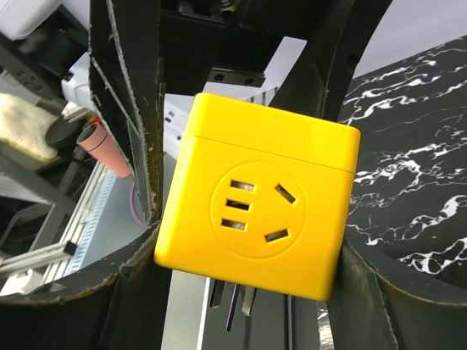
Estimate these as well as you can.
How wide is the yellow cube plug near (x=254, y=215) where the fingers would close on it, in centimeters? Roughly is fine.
Looks like 6 centimeters.
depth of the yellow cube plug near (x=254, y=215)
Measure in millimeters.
Estimated at 102 millimeters.
